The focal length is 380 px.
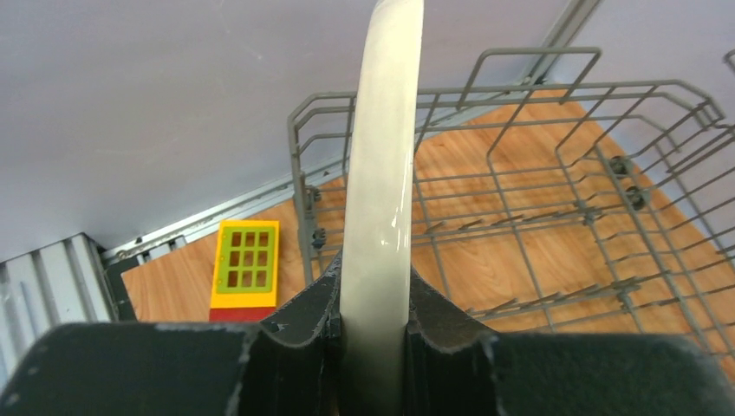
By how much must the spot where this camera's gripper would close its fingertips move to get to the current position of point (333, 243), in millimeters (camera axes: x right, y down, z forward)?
(-47, 21, 296)

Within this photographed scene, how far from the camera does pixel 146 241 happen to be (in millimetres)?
465

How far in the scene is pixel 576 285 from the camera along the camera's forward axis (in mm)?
480

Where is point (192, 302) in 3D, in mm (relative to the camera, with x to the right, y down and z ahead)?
(-195, 97, 399)

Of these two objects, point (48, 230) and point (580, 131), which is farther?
point (580, 131)

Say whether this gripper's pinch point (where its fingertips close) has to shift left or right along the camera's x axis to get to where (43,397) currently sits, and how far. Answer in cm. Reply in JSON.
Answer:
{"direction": "left", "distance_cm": 2.6}

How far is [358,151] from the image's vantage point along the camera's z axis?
0.083m

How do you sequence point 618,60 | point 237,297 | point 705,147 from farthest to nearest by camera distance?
point 618,60
point 705,147
point 237,297

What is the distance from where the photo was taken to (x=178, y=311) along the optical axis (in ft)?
1.291

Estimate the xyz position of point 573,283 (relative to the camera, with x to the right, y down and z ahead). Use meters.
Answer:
(0.257, 0.094, 0.481)

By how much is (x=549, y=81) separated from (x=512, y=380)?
0.730m

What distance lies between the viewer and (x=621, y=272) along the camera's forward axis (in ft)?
1.635

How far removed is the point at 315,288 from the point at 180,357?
6.9cm

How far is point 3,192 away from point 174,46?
0.658 feet

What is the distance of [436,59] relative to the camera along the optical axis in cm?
49.0

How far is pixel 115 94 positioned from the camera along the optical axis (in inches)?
11.75

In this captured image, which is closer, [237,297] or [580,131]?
[237,297]

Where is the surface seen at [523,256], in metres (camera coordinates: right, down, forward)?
(0.194, 0.058, 0.485)

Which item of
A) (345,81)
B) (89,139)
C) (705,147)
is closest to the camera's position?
(89,139)

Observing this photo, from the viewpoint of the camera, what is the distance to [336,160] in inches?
20.75

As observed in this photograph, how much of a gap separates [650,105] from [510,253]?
0.319m

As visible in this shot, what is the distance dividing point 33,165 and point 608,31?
28.36 inches

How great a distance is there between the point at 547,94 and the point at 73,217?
683 millimetres

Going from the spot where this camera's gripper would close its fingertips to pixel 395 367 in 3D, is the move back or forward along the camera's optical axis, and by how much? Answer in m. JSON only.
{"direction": "back", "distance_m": 0.071}

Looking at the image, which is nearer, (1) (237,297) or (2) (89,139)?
(2) (89,139)

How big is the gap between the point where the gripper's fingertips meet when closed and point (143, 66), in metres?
0.264

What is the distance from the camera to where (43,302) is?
1.233ft
